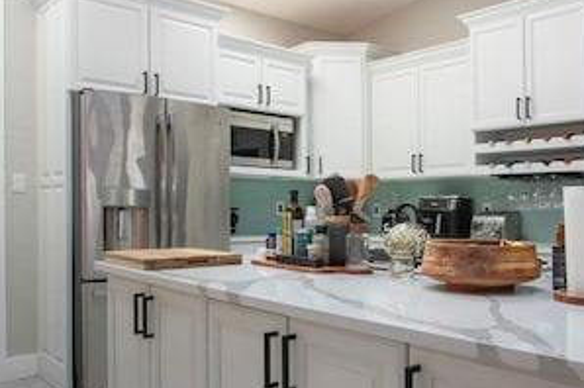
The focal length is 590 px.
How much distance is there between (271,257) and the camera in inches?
89.6

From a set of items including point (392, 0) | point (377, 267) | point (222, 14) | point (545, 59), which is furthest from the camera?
point (392, 0)

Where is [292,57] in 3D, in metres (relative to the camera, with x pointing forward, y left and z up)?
(4.97, -0.04, 1.12)

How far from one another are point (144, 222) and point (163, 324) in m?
1.90

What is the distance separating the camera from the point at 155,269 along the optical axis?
6.84 feet

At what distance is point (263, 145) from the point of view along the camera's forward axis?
15.5 feet

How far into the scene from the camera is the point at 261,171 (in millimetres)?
4725

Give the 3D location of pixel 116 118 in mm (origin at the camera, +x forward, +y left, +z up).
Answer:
(3781, 1030, 449)

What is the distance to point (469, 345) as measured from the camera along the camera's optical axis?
0.95m

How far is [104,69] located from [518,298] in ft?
10.4

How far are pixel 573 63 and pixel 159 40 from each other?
105 inches

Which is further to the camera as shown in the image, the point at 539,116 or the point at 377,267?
the point at 539,116

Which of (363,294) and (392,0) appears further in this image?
(392,0)

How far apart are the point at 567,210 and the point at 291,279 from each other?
0.89 m

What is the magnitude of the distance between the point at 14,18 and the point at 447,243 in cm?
364

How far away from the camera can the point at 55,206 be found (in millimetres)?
3899

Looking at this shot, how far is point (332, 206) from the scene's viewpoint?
2127mm

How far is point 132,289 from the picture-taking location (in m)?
2.23

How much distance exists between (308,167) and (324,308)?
379 cm

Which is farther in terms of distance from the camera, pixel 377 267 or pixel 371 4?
pixel 371 4

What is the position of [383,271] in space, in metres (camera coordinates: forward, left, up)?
(2.02, -0.32, -0.27)

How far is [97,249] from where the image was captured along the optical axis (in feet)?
12.1

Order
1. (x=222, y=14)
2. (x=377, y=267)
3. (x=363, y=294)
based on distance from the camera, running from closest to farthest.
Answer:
(x=363, y=294)
(x=377, y=267)
(x=222, y=14)
